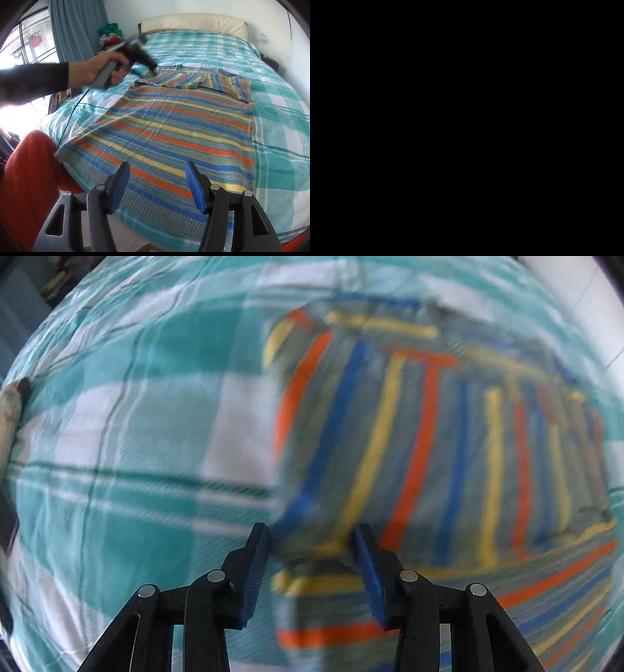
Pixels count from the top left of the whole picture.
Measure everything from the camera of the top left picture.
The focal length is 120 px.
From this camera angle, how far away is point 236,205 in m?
0.057

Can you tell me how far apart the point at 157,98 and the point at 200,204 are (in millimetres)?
279

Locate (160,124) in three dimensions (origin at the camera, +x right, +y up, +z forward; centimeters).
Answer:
(0.6, 1.9, 23.7)

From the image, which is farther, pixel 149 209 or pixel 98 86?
pixel 98 86

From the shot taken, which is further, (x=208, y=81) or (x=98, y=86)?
(x=208, y=81)

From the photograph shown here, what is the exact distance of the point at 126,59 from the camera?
233mm

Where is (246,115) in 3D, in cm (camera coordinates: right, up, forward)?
(20.1, 4.1, 21.2)

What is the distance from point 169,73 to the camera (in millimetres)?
426

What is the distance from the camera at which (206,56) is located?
60.8 centimetres

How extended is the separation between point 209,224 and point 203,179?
0.042 metres

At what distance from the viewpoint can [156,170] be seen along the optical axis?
171mm

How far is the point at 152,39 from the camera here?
50.52 inches

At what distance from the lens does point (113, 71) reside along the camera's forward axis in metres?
0.236

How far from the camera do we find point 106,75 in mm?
225

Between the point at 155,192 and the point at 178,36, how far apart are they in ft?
5.516

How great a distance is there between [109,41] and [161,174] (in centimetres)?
247.8

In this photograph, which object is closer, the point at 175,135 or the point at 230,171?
the point at 230,171
